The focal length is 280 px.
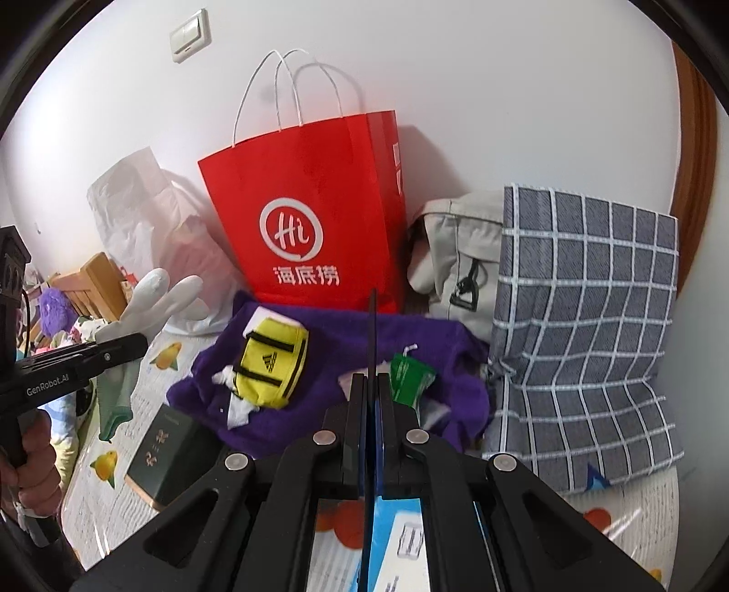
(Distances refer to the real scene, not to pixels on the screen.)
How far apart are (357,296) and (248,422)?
211mm

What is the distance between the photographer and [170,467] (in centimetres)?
20.1

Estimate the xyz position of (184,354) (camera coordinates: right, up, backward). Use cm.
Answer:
(-32.0, -7.6, -40.4)

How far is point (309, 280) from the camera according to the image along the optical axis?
1.185 ft

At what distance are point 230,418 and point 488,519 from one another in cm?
33.4

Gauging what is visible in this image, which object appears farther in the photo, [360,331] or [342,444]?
[360,331]

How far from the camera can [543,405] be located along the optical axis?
0.823 ft

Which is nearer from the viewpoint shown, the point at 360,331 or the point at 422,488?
the point at 422,488

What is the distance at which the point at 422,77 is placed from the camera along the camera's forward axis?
26.0 cm

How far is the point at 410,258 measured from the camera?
14.65 inches

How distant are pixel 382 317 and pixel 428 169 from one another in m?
0.21

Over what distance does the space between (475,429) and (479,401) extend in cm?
2.7

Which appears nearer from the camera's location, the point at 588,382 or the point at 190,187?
the point at 588,382

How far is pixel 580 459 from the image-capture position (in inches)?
7.41

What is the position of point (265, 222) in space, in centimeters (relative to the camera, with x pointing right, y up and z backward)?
(-12.7, 10.6, -31.4)

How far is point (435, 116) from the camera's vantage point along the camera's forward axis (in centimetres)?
29.3

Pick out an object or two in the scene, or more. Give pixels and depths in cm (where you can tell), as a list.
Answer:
- yellow pouch (273, 364): 32.6 cm
- green packet (410, 375): 30.0 cm
- green book (166, 448): 21.6 cm
- thin flat card (372, 328)
- purple blanket (346, 345): 37.0 cm

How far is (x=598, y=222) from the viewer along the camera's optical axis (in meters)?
0.20
